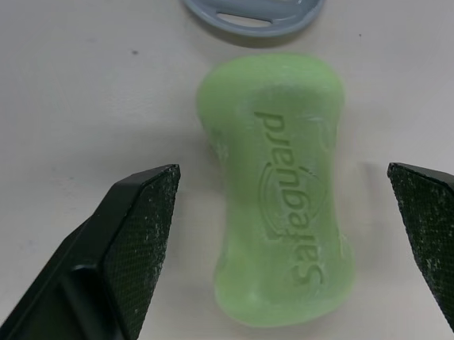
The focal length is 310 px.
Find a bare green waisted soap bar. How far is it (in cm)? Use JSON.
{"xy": [278, 200], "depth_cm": 8.8}
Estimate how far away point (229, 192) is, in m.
0.09
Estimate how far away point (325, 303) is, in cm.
9.1
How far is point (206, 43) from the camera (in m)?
0.11
